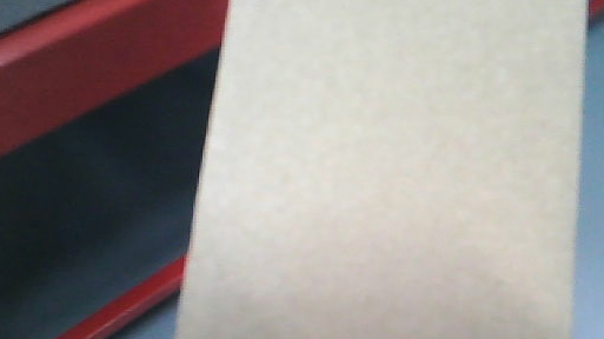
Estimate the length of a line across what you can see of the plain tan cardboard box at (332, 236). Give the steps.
Physical size ≈ 5.6 cm
Opposite edges: (193, 230), (574, 248)
Size in pixels = √((574 − 193)² + (248 − 230)²) = 381 px
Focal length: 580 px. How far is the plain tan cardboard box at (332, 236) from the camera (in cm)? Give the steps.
Depth = focal length × physical size / size in pixels = 580 × 5.6 / 381 = 8.5 cm
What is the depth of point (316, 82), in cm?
9.0
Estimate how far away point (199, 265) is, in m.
0.085
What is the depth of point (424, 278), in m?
0.084
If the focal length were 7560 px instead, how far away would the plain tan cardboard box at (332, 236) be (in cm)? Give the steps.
Depth = focal length × physical size / size in pixels = 7560 × 5.6 / 381 = 111.1 cm
